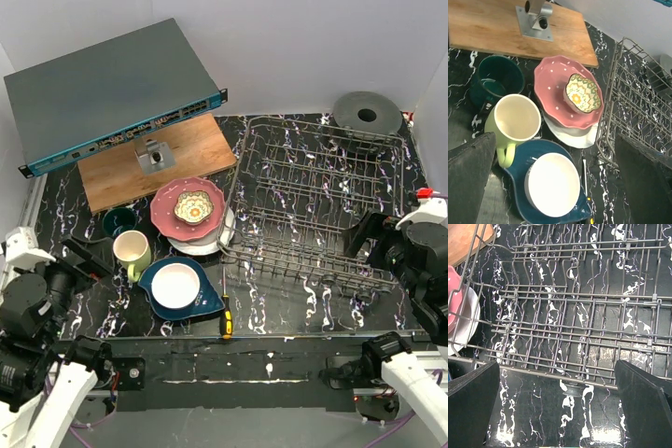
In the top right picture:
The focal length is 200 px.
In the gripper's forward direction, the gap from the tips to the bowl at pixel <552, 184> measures 53 mm.
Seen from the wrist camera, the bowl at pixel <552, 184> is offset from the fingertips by 7 mm to the left.
